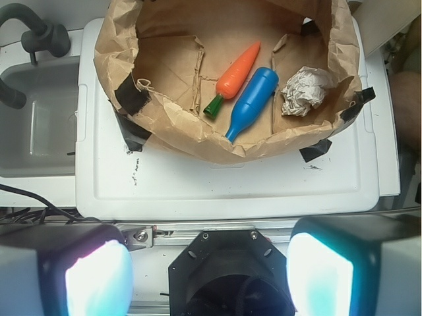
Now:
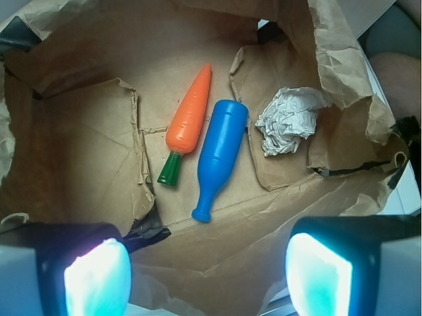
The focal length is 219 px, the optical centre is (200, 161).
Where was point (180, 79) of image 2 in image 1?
[236, 47]
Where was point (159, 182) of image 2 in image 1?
[205, 111]
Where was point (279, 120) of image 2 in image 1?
[297, 89]
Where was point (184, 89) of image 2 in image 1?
[237, 55]
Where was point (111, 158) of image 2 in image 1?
[175, 90]
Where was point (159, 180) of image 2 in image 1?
[205, 110]
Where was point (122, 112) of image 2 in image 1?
[190, 60]
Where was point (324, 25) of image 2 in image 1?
[337, 26]
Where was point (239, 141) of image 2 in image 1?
[266, 98]
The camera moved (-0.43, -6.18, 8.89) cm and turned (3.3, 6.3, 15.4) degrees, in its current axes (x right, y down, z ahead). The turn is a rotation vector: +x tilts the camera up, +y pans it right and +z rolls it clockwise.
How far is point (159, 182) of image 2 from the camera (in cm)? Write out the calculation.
Same point in image 1: (205, 111)
Lens distortion: small
With the camera's turn undone = (205, 111) rotated by (-3.3, -6.3, -15.4) degrees = (169, 127)
Parallax in y = 127 - 182 = -55 px
Pixels from centre = 127 - 161 = -34 px
Depth = (focal length * move down - pixels from centre * move ahead) / parallax = (219 * (-6.18) - (-34) * 8.89) / (-55) = (-1353.42 - (-302.26)) / (-55) = -1051.16 / (-55) = 19.1 cm
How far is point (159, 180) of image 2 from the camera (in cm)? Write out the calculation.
Same point in image 1: (205, 110)
Lens distortion: small
With the camera's turn undone = (205, 110) rotated by (-3.3, -6.3, -15.4) degrees = (169, 126)
Parallax in y = 126 - 180 = -54 px
Pixels from centre = 126 - 161 = -35 px
Depth = (focal length * move down - pixels from centre * move ahead) / parallax = (219 * (-6.18) - (-35) * 8.89) / (-54) = (-1353.42 - (-311.15)) / (-54) = -1042.27 / (-54) = 19.3 cm
